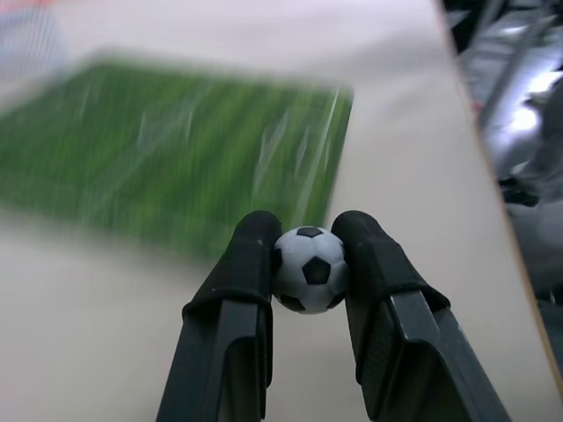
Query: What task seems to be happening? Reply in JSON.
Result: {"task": "moving a small soccer ball with a gripper"}
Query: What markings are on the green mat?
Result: It has thin white lines on it.
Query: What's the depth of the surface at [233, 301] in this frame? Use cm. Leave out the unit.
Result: 6.2
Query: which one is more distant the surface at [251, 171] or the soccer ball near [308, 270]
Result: surface at [251, 171]
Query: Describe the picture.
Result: A black two-fingered gripper holds a small black and white soccer ball above a pale table with a blurry green rectangular mat on it.
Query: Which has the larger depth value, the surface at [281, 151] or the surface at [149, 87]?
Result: surface at [149, 87]
